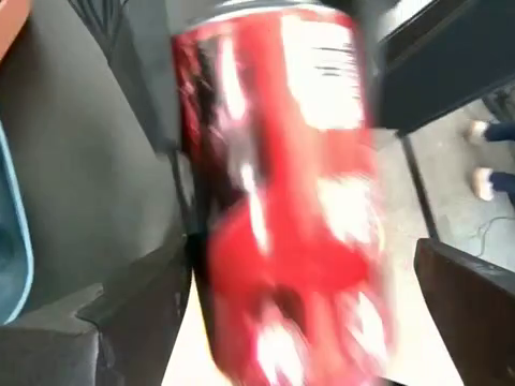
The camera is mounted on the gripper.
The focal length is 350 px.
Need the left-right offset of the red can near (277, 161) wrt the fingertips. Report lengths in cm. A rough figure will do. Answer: 1 centimeter left.
